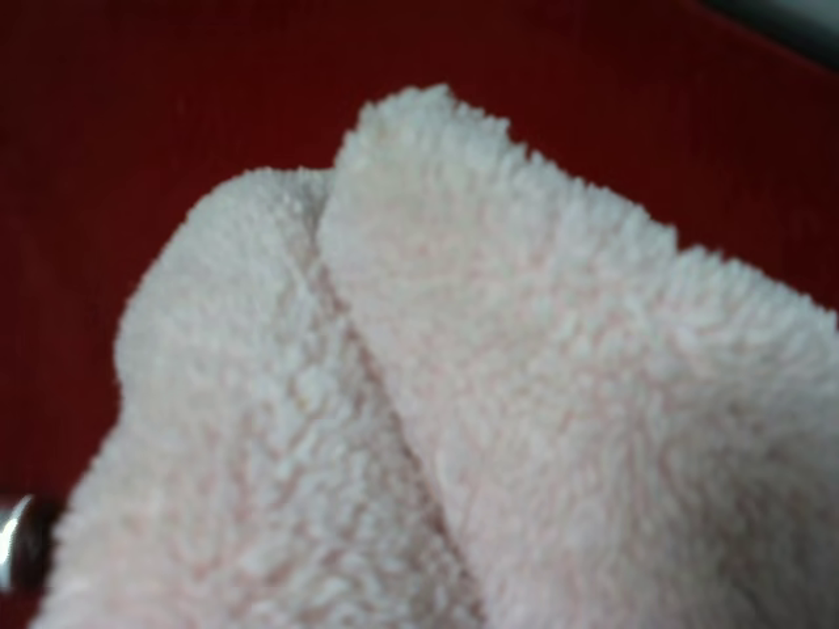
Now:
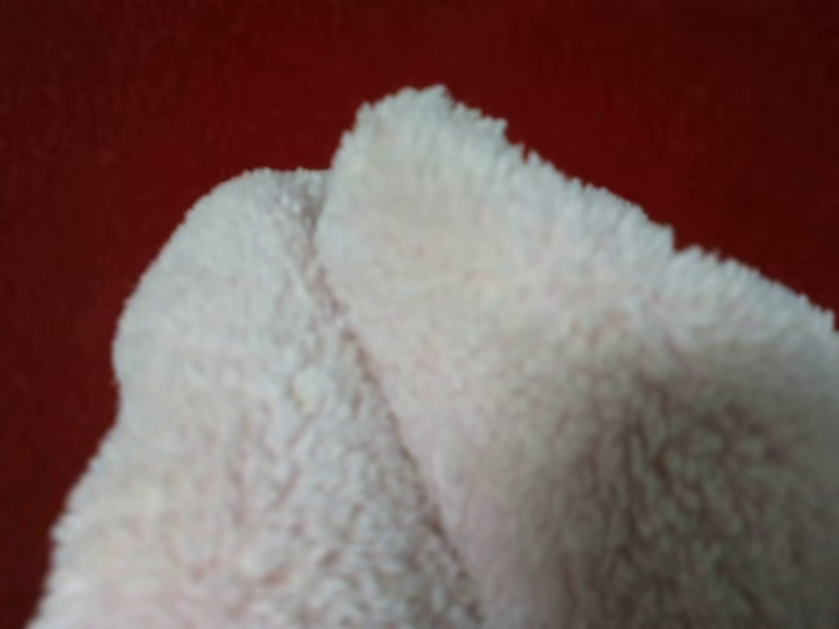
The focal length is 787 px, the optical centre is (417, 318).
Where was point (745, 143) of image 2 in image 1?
[586, 93]
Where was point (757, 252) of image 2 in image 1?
[614, 157]
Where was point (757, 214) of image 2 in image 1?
[607, 134]
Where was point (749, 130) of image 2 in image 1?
[587, 85]
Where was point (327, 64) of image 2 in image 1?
[320, 111]
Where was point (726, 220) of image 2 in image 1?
[589, 143]
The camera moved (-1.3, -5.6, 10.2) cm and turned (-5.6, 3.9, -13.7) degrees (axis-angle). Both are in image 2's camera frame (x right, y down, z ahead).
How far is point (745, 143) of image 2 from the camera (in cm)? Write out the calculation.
In image 1: (586, 93)
Lens distortion: small
With the camera's turn undone = (586, 93) rotated by (5.6, -3.9, 13.7) degrees = (594, 53)
Disparity in x = 594 - 745 = -151 px
Pixels from centre = 594 - 417 = 177 px
Depth = (focal length × move right - pixels from centre × move ahead) / disparity = (787 × (-1.3) - 177 × 10.2) / (-151) = (-1023.1 - 1805.4) / (-151) = -2828.5 / (-151) = 18.7 cm
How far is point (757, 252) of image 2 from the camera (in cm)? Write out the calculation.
In image 1: (614, 157)
Lens distortion: small
With the camera's turn undone = (614, 157) rotated by (5.6, -3.9, 13.7) degrees = (604, 125)
Disparity in x = 604 - 757 = -153 px
Pixels from centre = 604 - 417 = 187 px
Depth = (focal length × move right - pixels from centre × move ahead) / disparity = (787 × (-1.3) - 187 × 10.2) / (-153) = (-1023.1 - 1907.4) / (-153) = -2930.5 / (-153) = 19.2 cm
